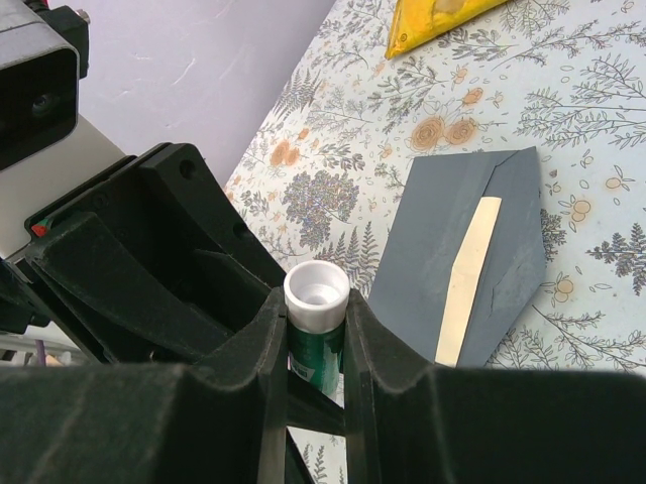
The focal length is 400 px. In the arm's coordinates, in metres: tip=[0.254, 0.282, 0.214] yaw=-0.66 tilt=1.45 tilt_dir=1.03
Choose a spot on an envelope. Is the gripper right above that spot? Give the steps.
Envelope: pixel (447, 186)
Going straight down, the gripper lands at: (524, 378)
Offset right in the picture: about -0.024 m
Offset up in the picture: about 0.180 m
Picture right, in the arm's axes = (cos(yaw), sin(yaw)) = (cos(-0.66), sin(-0.66)) = (0.790, -0.613)
Picture up, in the arm's axes = (-sin(yaw), cos(yaw)) = (0.613, 0.790)
Move = offset right * picture right + offset up * picture up = -0.024 * (0.790, -0.613) + 0.180 * (0.613, 0.790) = (0.091, 0.157) m
Goal = tip + move = (0.254, 0.282) + (0.091, 0.157) = (0.345, 0.439) m
Distance to move = sqrt(0.091^2 + 0.157^2) = 0.181 m
Lined up (within 0.02 m)? 0.181 >= 0.02, so no
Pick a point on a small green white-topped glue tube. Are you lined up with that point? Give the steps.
Small green white-topped glue tube: pixel (317, 284)
Going straight down, the gripper lands at: (524, 378)
Offset right in the picture: about 0.017 m, ignoring height (the point only appears left of the landing spot because of the viewpoint)
Offset up in the picture: about -0.006 m, ignoring height (the point only appears above the landing spot because of the viewpoint)
Picture right, in the arm's axes = (cos(yaw), sin(yaw)) = (cos(-0.66), sin(-0.66)) = (0.790, -0.613)
Picture up, in the arm's axes = (-sin(yaw), cos(yaw)) = (0.613, 0.790)
Move = offset right * picture right + offset up * picture up = 0.017 * (0.790, -0.613) + (-0.006) * (0.613, 0.790) = (0.010, -0.015) m
Goal = tip + move = (0.254, 0.282) + (0.010, -0.015) = (0.264, 0.267) m
Distance to move = sqrt(0.010^2 + (-0.015)^2) = 0.018 m
Lined up (within 0.02 m)? 0.018 < 0.02, so yes
